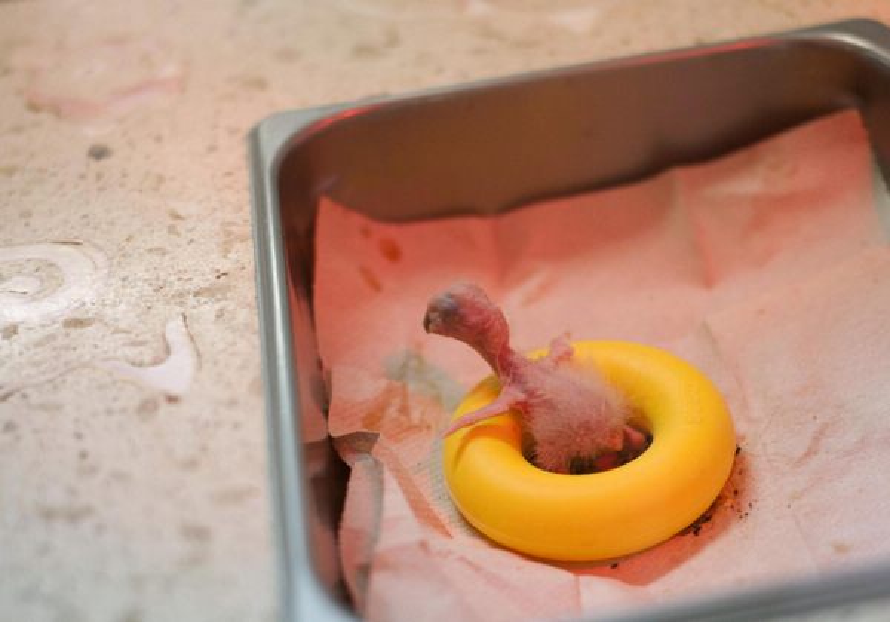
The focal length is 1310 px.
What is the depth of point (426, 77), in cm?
50.0
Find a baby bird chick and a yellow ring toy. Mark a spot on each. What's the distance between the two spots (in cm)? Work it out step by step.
Baby bird chick: at (539, 391), depth ~ 41.3 cm
Yellow ring toy: at (605, 493), depth ~ 37.4 cm
Offset across the image ~ 3.1 cm
Depth offset = 41.3 - 37.4 = 3.9 cm
Total distance = sqrt(offset across the image**2 + depth offset**2) = sqrt(3.1**2 + 3.9**2) = 5.0 cm
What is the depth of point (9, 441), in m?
0.37
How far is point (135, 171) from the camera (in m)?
0.47
